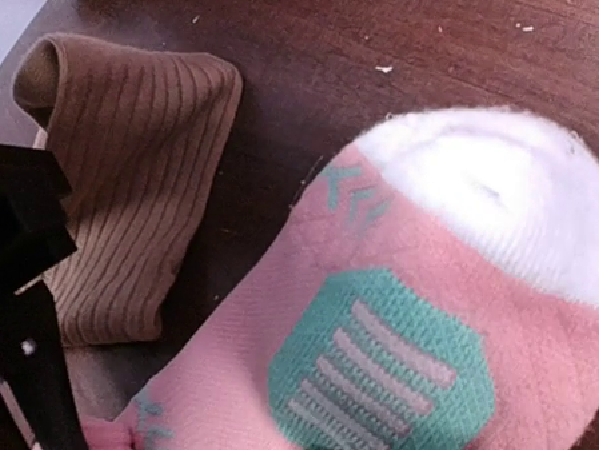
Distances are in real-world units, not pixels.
Straight-line distance, the spot at pixel <4, 295> to the spot at pixel <487, 265>? A rough figure will do.
Answer: That's roughly 4 in.
If I drew a straight line from the spot at pixel <275, 0> to the spot at pixel <186, 234>, how long would it be? A rough figure will do.
Answer: Somewhere around 4 in.
In terms of depth, which comes first from the camera: the spot at pixel <139, 410> or the spot at pixel <355, 393>?
Answer: The nearer one is the spot at pixel <355, 393>.
depth of the spot at pixel <487, 265>
A rough figure will do.
Answer: Around 3 in.
Farther one, the spot at pixel <500, 190> or the spot at pixel <275, 0>?
Answer: The spot at pixel <275, 0>, by depth.
Guess how far the spot at pixel <4, 295> is from the lens. A rough figure will do.
Answer: Estimated at 4 in.
Looking at this photo, what's the depth of the spot at pixel <186, 234>? A rough figure will do.
Answer: 6 in from the camera.
